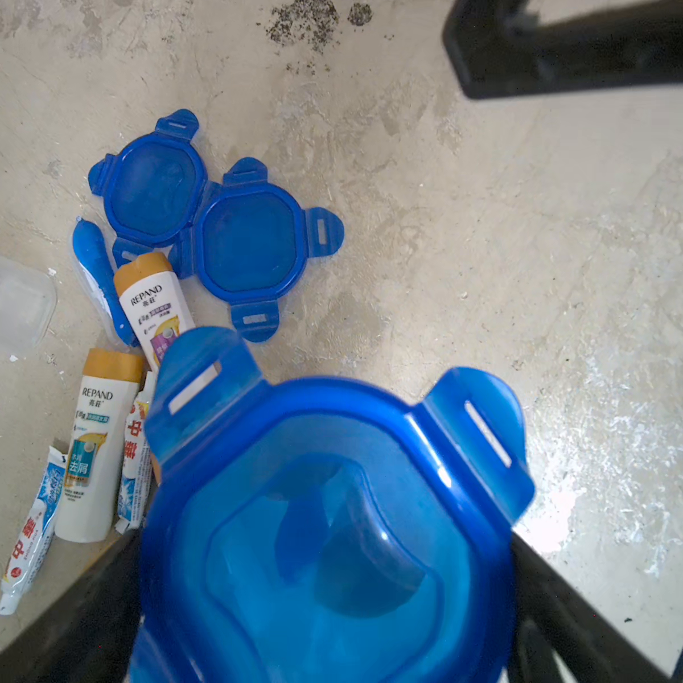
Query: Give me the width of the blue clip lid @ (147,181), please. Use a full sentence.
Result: For the blue clip lid @ (147,181), the width is 0.086 meters.
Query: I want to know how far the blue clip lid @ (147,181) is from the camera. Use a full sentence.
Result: The distance between the lens and the blue clip lid @ (147,181) is 0.298 meters.
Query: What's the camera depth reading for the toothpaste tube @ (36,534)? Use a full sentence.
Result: The depth of the toothpaste tube @ (36,534) is 0.267 meters.
